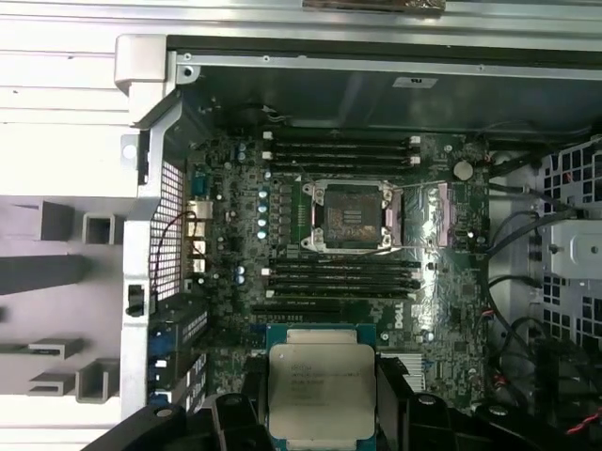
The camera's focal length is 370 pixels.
Query: What is the position of the cpu socket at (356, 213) expressed in the camera frame? Axes: x right, y down, z forward. Answer in meters.
Result: (0.057, -0.017, 0.383)
